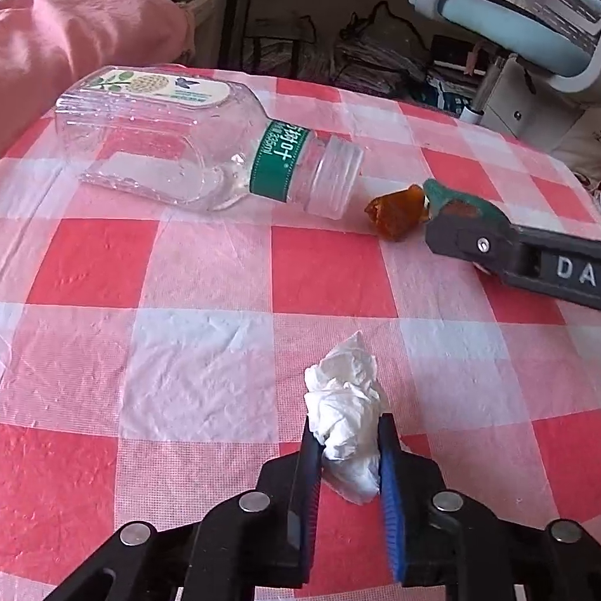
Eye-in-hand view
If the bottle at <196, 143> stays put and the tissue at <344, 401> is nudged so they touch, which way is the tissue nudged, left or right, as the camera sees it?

Left.

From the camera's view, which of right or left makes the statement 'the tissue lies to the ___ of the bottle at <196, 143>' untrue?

Left.

